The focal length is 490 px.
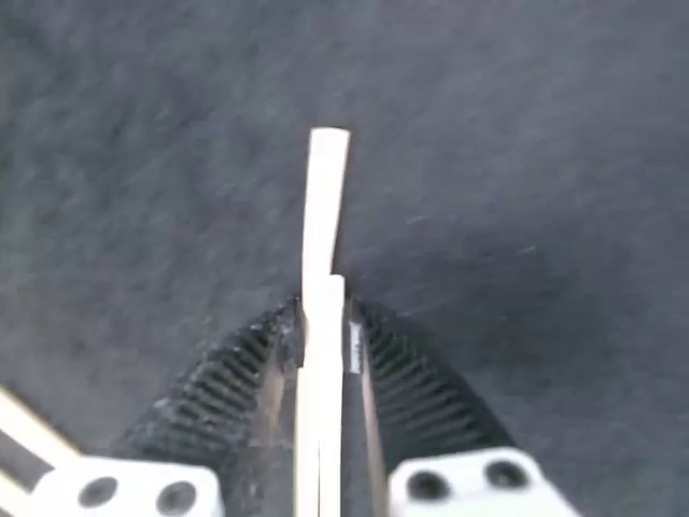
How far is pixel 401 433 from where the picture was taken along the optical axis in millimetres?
87

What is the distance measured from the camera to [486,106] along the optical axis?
101 millimetres

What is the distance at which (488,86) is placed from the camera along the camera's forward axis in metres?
0.099

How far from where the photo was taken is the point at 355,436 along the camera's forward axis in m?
0.136

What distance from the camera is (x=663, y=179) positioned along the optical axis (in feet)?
0.351

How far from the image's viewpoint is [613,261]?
11.5 centimetres

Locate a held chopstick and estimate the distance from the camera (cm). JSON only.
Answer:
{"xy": [325, 183], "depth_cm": 10.8}

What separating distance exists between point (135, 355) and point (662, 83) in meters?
0.136

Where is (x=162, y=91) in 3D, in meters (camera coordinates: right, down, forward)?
(-0.036, -0.033, 0.100)

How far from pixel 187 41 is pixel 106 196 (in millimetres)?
39

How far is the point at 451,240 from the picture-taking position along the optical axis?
11.4cm

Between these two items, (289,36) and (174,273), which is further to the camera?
(174,273)

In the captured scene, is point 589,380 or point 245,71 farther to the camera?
point 589,380

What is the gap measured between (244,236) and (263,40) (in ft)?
0.138

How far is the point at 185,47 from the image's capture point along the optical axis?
0.096 metres

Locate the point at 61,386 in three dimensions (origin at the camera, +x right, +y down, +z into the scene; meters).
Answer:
(-0.074, 0.036, 0.131)

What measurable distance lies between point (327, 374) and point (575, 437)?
7.4 centimetres
